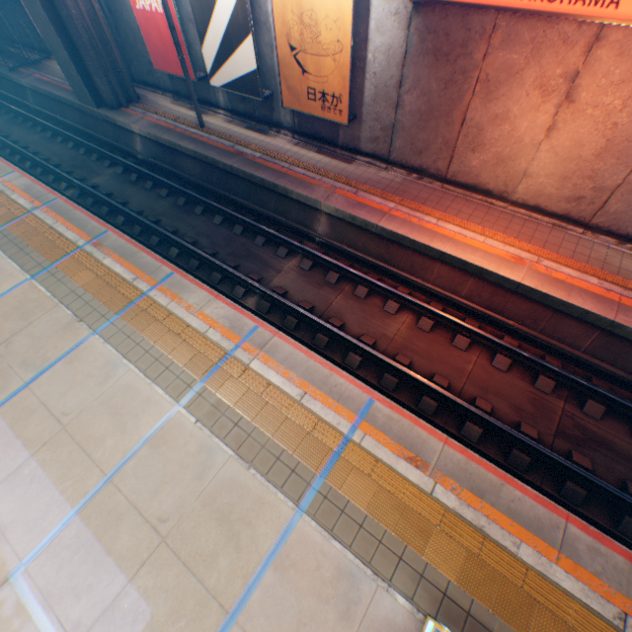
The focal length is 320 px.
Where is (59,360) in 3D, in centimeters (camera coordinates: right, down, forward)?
(-563, 99, 694)

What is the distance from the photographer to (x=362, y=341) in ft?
27.0

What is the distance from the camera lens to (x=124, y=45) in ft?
47.8

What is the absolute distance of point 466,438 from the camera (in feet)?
22.6

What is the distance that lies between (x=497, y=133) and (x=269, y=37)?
783 centimetres

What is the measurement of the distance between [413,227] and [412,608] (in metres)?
8.28

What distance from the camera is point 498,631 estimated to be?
14.1 ft

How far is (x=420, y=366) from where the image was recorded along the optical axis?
7930mm

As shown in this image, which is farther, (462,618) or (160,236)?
(160,236)

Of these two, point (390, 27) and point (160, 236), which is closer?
point (390, 27)

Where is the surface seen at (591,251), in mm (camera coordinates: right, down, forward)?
(7234, -1701, 8312)

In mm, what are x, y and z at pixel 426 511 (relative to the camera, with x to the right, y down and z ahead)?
(1780, 3153, 5109)

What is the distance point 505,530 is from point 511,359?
4243 mm

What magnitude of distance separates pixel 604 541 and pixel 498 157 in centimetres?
873

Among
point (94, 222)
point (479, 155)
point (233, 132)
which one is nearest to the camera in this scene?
point (479, 155)

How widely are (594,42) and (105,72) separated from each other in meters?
17.0

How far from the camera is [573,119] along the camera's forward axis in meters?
7.29

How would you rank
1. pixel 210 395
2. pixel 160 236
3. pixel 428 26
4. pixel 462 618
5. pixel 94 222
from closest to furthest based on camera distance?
pixel 462 618
pixel 210 395
pixel 428 26
pixel 94 222
pixel 160 236

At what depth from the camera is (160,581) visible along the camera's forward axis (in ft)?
15.4

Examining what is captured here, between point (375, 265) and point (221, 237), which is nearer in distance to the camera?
point (375, 265)

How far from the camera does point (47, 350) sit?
23.3 feet

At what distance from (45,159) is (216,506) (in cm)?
1741

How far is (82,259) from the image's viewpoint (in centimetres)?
882
